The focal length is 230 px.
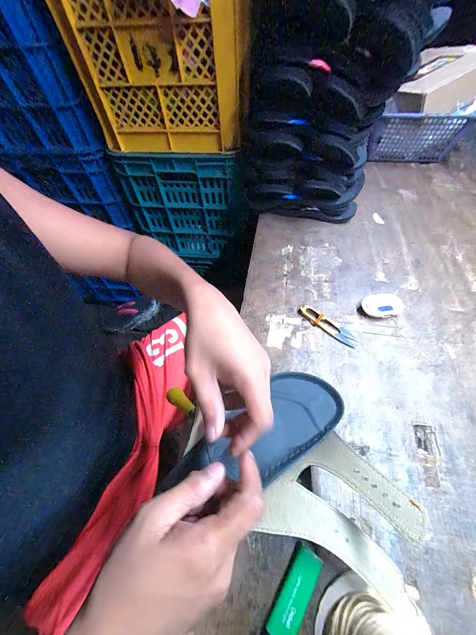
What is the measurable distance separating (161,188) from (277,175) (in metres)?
0.311

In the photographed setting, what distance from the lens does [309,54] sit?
317 millimetres

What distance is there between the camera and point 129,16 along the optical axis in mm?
362

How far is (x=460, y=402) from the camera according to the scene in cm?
30.6

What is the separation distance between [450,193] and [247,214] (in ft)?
1.583

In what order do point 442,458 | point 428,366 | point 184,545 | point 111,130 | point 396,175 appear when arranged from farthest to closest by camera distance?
point 396,175, point 111,130, point 428,366, point 442,458, point 184,545

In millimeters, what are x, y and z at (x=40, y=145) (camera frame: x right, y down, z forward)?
(-466, -405, 546)

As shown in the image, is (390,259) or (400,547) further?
(390,259)

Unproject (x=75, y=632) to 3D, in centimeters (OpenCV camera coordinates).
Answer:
(-9.6, 18.6, 13.7)

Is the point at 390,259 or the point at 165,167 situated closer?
the point at 390,259

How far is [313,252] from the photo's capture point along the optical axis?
0.474 metres

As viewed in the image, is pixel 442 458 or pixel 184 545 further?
pixel 442 458

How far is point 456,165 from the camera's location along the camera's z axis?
59.9 cm

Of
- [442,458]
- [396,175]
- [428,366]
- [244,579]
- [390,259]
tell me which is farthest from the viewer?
[396,175]

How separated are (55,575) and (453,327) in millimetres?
640

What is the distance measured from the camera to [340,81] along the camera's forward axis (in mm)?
345

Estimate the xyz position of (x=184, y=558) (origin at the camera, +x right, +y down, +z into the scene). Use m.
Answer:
(-0.033, 0.149, 0.144)

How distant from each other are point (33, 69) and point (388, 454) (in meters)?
0.870

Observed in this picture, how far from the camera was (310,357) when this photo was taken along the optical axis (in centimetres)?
35.1

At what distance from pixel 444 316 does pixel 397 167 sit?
0.496m

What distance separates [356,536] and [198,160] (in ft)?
2.191

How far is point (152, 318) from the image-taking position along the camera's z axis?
38.15 inches

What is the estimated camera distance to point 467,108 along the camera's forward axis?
530 mm
